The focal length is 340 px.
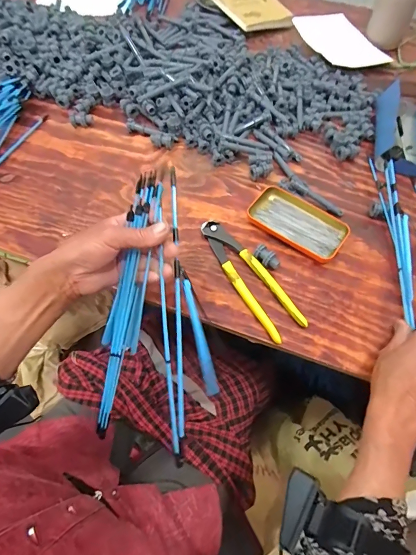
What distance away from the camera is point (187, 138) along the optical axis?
0.61 meters

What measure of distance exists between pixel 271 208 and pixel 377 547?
43.0 cm

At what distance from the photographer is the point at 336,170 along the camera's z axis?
0.60 meters

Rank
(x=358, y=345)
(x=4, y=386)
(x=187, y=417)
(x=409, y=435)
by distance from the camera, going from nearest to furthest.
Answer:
1. (x=409, y=435)
2. (x=4, y=386)
3. (x=358, y=345)
4. (x=187, y=417)

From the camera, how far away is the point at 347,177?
59.3cm

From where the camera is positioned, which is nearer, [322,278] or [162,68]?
[322,278]

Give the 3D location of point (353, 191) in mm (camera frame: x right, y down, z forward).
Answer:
(245, -143, 575)

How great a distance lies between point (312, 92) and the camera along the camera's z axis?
667mm

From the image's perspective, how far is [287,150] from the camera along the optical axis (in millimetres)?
605

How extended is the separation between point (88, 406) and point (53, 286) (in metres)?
0.32

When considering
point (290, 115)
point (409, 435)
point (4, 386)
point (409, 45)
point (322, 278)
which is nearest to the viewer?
point (409, 435)

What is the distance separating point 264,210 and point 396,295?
22.8cm

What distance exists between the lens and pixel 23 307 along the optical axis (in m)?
0.35

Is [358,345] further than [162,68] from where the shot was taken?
No

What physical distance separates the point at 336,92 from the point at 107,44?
0.47 m

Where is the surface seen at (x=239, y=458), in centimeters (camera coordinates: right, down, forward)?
(5.5, 30.6, 56.2)

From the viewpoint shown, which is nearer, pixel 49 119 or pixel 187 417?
pixel 187 417

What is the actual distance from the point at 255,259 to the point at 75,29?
658 millimetres

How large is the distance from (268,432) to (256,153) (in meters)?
0.64

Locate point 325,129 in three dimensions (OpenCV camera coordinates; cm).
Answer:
(21.8, -27.3, 63.8)

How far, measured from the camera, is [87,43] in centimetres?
73.1

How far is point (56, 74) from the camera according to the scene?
707mm

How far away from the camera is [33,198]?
565 mm
